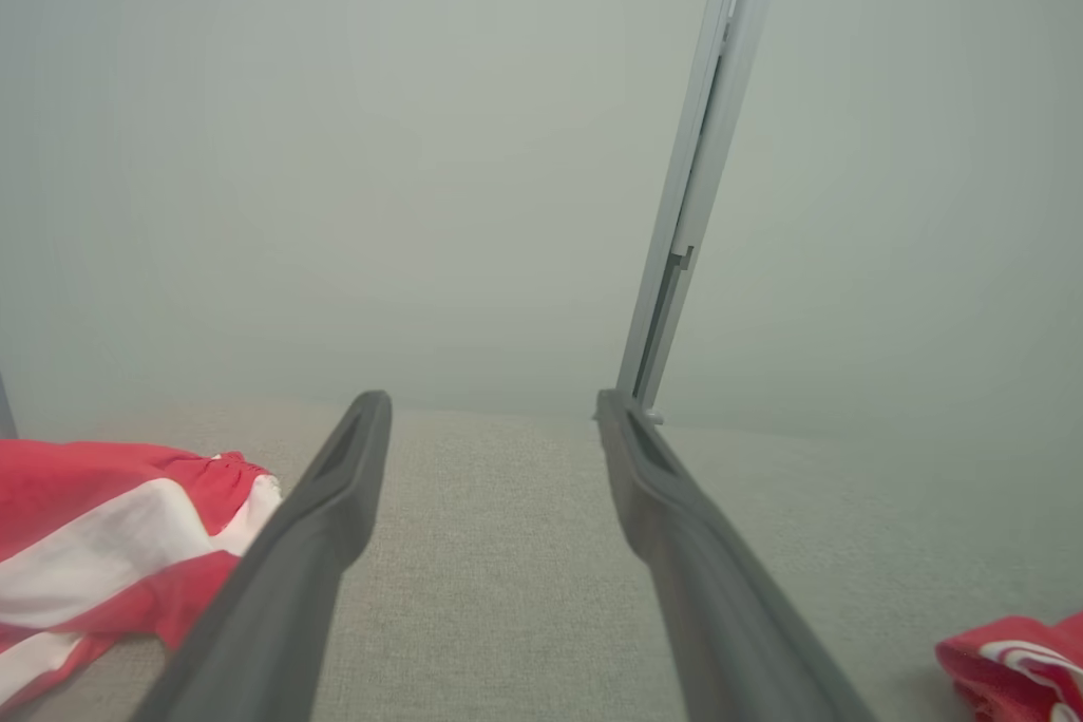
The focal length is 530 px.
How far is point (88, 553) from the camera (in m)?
0.221
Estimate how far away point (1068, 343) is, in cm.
78.8
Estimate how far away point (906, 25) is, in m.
0.630
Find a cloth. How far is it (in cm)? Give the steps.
Position in the image: (21, 550)
Opposite edges: (53, 444), (53, 684)
Size in the image = 684 - 444 = 240 px
Physical size ~ 9.8 cm
Depth = focal length * physical size / size in the image = 530 * 9.8 / 240 = 21.6 cm
